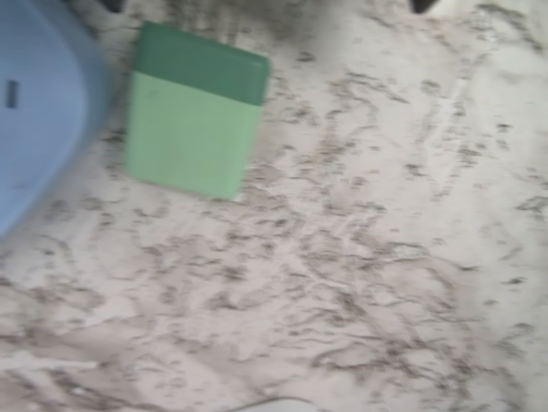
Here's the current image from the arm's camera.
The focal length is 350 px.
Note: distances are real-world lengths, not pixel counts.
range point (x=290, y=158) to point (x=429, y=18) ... 2.9 in.
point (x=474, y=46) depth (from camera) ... 5.5 in.
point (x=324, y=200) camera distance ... 6.1 in.
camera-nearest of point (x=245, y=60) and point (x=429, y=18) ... Point (x=245, y=60).
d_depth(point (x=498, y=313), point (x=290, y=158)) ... 1.8 in.
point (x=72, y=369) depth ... 6.8 in.
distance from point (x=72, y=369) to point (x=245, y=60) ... 6.4 in.
